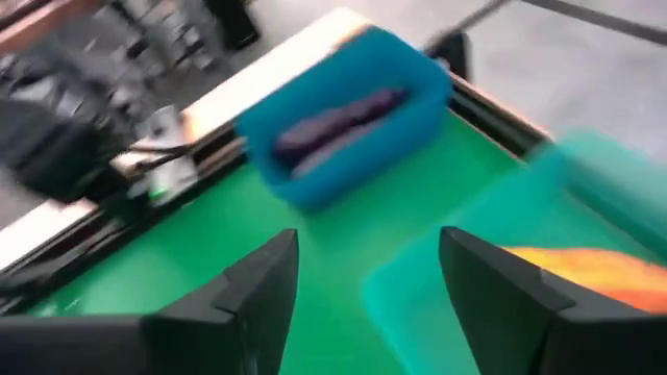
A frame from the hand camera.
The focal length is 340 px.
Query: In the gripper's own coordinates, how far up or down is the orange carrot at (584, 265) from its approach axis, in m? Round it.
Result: 0.07 m down.
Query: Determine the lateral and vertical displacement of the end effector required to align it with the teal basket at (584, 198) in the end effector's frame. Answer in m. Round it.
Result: 0.18 m to the right, 0.04 m down.
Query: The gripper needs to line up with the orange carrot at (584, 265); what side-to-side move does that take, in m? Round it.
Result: 0.16 m to the right.
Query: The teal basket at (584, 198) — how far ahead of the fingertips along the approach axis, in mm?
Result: 142 mm.
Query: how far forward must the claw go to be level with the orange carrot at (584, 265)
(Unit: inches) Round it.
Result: 4 in.
